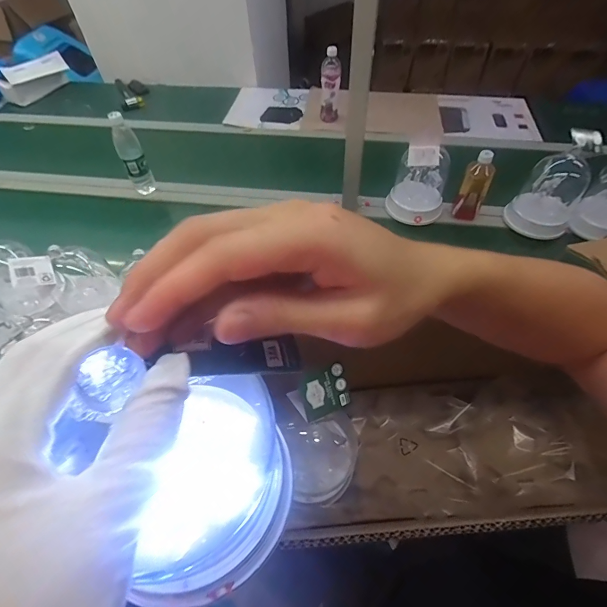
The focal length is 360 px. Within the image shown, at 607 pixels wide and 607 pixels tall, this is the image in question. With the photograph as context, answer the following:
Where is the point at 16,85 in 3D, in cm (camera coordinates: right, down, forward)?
(-110.4, -84.1, 139.2)

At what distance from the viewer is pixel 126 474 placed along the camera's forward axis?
4.83 inches

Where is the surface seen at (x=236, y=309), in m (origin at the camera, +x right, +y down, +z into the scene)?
(-0.027, 0.003, 0.143)

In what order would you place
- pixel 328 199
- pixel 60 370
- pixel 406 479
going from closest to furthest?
pixel 60 370 < pixel 406 479 < pixel 328 199

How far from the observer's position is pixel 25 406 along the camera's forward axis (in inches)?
4.78

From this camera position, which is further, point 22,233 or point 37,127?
point 37,127

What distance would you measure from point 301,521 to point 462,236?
805mm

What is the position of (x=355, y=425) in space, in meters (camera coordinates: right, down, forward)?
(0.087, 0.204, 0.606)

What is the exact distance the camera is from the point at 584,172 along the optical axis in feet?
2.805

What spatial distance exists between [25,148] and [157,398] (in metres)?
1.764

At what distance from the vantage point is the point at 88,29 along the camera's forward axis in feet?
4.621

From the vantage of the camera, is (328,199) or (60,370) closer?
(60,370)

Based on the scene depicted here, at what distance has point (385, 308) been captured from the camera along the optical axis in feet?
0.509

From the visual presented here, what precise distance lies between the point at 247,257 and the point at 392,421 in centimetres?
57.5

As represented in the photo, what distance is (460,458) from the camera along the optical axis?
0.569 metres

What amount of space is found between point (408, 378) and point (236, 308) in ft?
1.814

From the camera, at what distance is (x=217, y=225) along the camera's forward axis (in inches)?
5.94

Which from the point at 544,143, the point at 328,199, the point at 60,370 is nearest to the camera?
the point at 60,370

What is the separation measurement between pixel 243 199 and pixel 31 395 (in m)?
1.031

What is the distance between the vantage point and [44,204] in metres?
1.178

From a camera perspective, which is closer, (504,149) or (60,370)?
(60,370)

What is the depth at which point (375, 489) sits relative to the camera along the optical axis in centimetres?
56.7

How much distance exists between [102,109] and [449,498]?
168.2cm
